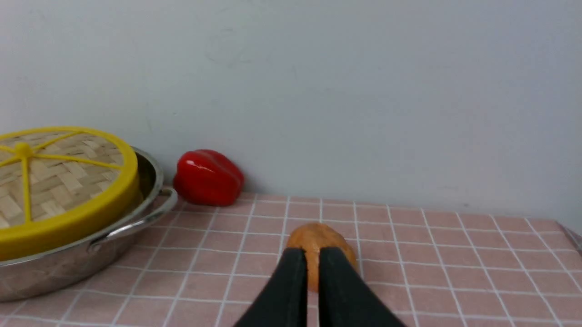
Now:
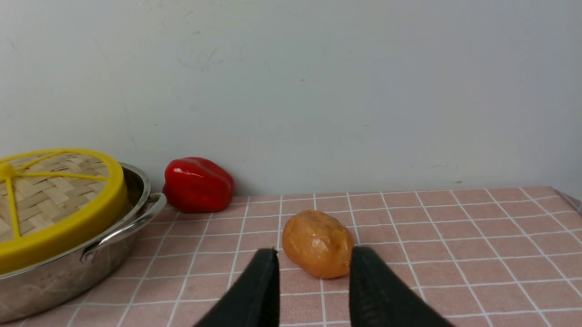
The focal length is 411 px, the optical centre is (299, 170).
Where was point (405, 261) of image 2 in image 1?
[403, 284]
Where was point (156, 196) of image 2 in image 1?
[168, 191]
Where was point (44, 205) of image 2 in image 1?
[57, 191]
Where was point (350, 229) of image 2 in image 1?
[353, 242]
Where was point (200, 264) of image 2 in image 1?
[202, 261]
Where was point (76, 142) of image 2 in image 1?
[91, 121]
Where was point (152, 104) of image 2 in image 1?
[170, 93]
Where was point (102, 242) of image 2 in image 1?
[110, 235]
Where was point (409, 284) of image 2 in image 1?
[404, 308]
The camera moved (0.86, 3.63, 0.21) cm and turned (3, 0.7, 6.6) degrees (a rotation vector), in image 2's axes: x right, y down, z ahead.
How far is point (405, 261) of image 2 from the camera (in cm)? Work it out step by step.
Match in image 1: (403, 284)
Lens distortion: small
Without the rotation = (403, 284) rotated by (-3, -0.7, -6.6) degrees = (413, 294)
Disparity in y = 294 - 261 = 33 px
Pixels from centre = 294 - 170 = 124 px
Depth = (focal length * move down - pixels from centre * move ahead) / disparity = (411 * 3.63 - 124 * 0.21) / 33 = (1491.93 - 26.04) / 33 = 1465.89 / 33 = 44.4 cm
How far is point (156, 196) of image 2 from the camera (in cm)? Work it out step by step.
Match in image 1: (168, 191)
Lens distortion: small
Without the rotation = (168, 191) rotated by (-3, -0.7, -6.6) degrees = (166, 228)
Disparity in y = 228 - 196 = 32 px
Pixels from centre = 228 - 170 = 58 px
Depth = (focal length * move down - pixels from centre * move ahead) / disparity = (411 * 3.63 - 58 * 0.21) / 32 = (1491.93 - 12.18) / 32 = 1479.75 / 32 = 46.2 cm
